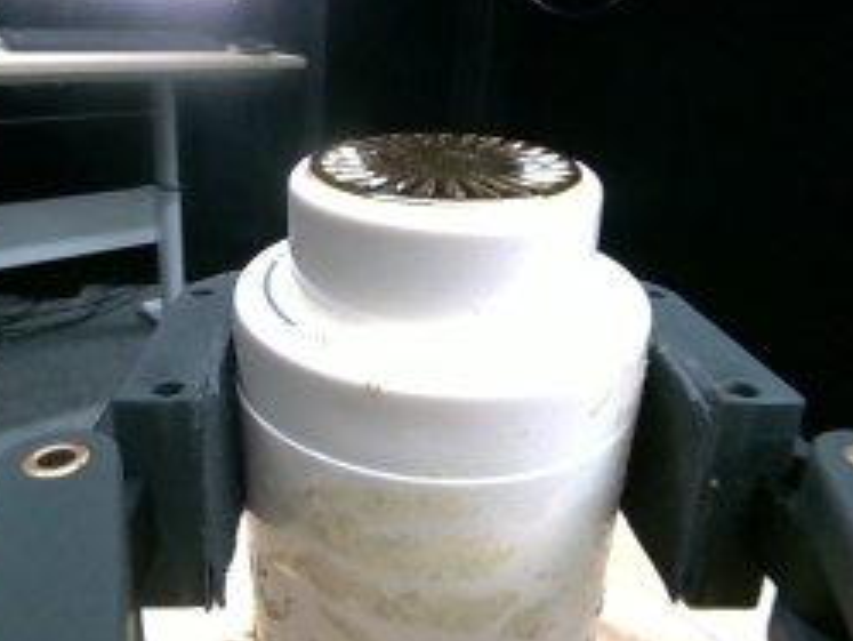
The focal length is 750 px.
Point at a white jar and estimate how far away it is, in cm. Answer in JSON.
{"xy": [443, 320], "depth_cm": 7.1}
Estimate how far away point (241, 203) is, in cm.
213.3
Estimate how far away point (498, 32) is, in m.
1.375
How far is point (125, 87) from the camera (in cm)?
182.4
